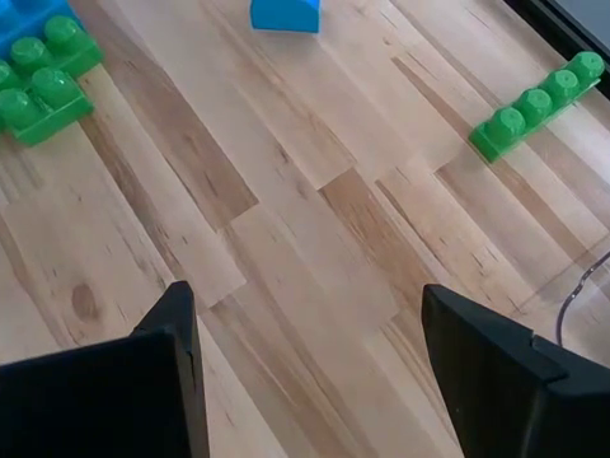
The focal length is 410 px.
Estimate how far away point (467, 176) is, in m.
0.353
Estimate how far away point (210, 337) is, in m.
0.306
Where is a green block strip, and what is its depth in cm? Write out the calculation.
Location: (43, 102)
Endpoints: (10, 60), (56, 132)
Size in the image = sqrt((56 - 10)**2 + (132 - 60)**2) = 85 px
Actual size ~ 6.7 cm
Depth = focal length * actual size / size in the image = 410 * 6.7 / 85 = 32.3 cm
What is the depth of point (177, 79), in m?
0.374
